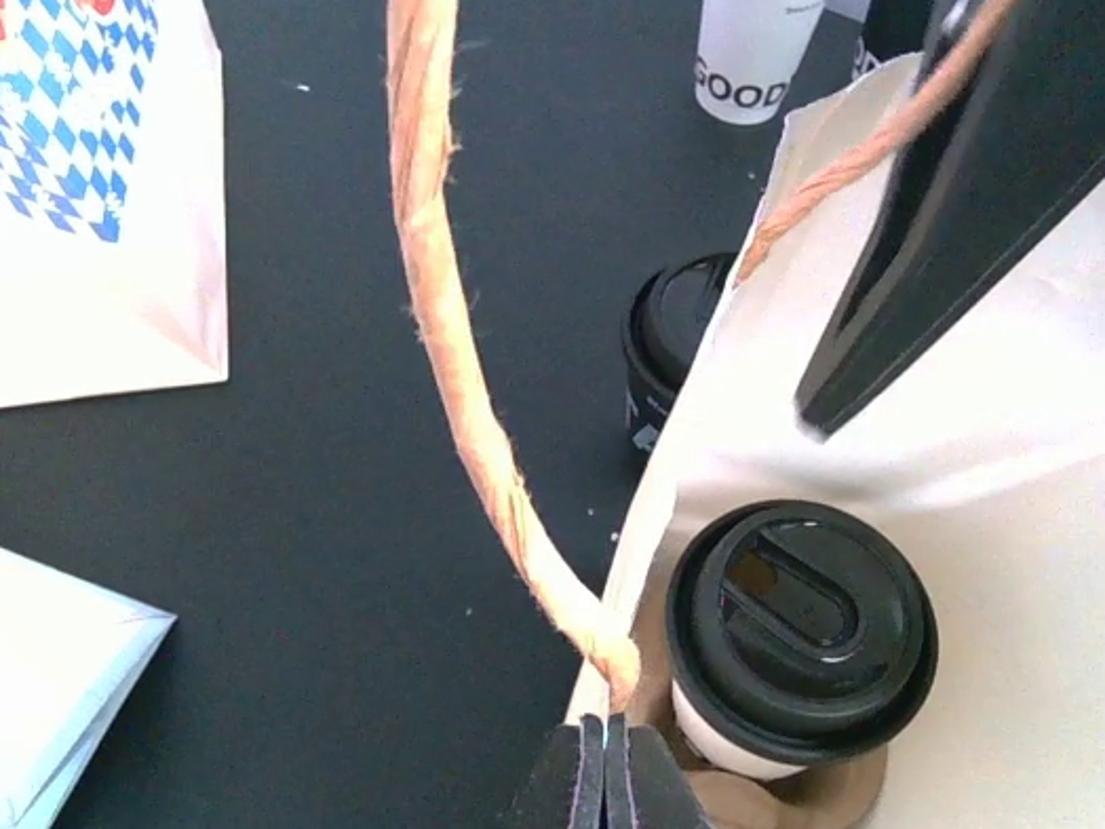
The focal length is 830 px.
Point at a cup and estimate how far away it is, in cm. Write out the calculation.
Location: (758, 15)
Opposite edges: (698, 39), (803, 50)
Size in pixels = √((803 − 698)² + (50 − 39)²) = 106 px
Real size ≈ 6.8 cm
Distance from the camera = focal length × real size ÷ size in pixels = 830 × 6.8 ÷ 106 = 53.2 cm
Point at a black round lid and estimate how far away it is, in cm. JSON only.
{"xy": [684, 294], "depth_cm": 35.1}
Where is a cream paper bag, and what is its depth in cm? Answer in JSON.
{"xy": [74, 237], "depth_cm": 34.5}
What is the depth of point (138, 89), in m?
0.378
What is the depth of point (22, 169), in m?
0.321
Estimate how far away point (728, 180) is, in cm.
54.4
